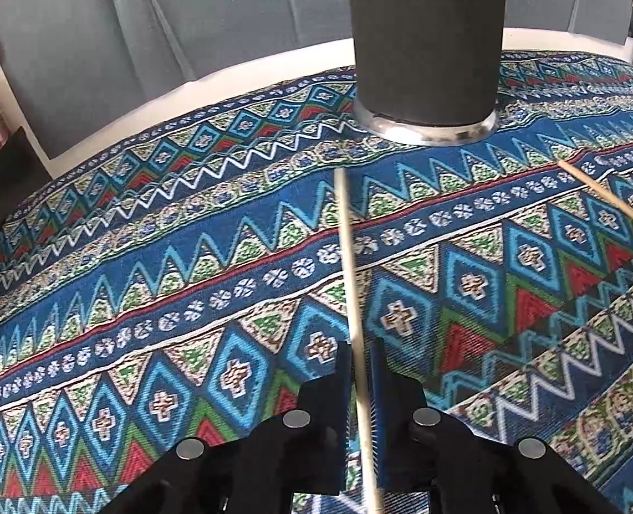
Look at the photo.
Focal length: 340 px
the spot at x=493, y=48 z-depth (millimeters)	169
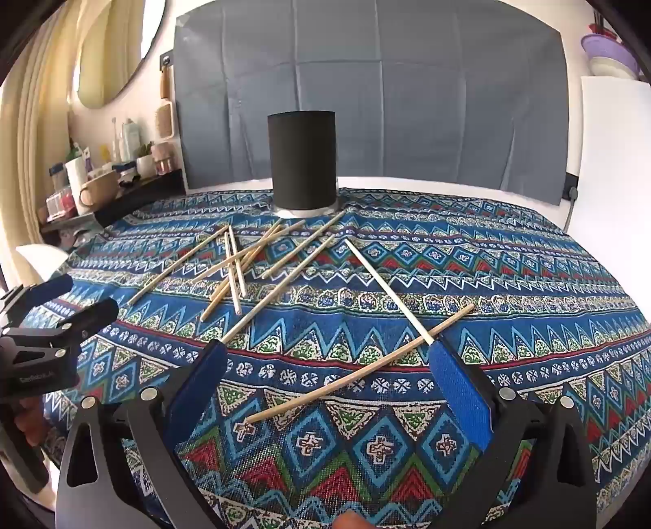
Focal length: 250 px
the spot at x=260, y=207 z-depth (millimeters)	426
